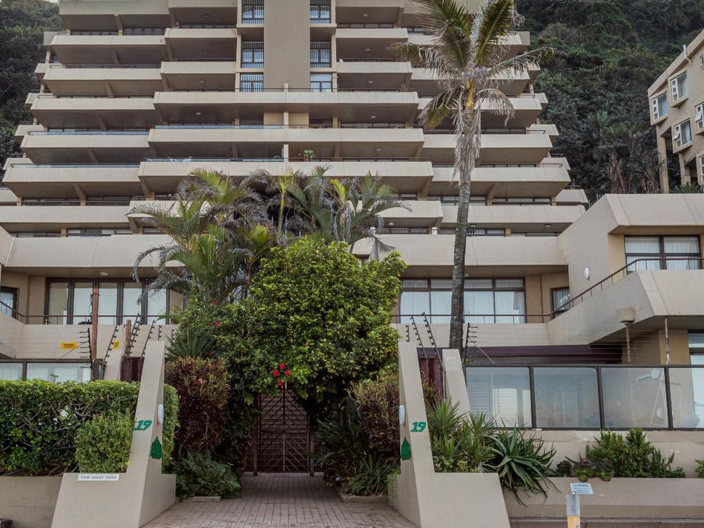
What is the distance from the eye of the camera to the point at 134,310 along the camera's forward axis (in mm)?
37805

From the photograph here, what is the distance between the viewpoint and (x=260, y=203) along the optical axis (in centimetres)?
3130

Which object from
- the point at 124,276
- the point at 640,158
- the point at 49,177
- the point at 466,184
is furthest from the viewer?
the point at 640,158

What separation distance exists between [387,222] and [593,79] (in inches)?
1195

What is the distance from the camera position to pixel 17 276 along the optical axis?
37.1m

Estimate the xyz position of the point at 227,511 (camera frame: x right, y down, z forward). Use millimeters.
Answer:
(-2036, 4052, 16715)

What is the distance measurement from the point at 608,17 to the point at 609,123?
51.1ft

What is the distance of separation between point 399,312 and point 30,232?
70.3ft

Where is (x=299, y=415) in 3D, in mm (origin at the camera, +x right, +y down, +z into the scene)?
(-1387, 3996, 26913)

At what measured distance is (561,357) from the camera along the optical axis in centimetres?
3128

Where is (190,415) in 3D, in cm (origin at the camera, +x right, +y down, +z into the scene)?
(-296, 278, 1861)

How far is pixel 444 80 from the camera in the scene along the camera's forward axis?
25.4 metres

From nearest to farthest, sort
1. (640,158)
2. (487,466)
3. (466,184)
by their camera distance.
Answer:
(487,466), (466,184), (640,158)

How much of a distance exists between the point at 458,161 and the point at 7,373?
478 inches

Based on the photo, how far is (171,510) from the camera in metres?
16.7

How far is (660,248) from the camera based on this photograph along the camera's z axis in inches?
1212

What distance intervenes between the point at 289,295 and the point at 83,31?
42727 mm

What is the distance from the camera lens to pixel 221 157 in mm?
51409

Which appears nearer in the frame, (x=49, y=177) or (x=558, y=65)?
(x=49, y=177)

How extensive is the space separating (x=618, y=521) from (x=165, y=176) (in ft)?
113

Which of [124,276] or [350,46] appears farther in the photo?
[350,46]

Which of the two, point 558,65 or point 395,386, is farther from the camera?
point 558,65

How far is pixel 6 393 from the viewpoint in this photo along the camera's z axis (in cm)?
1547
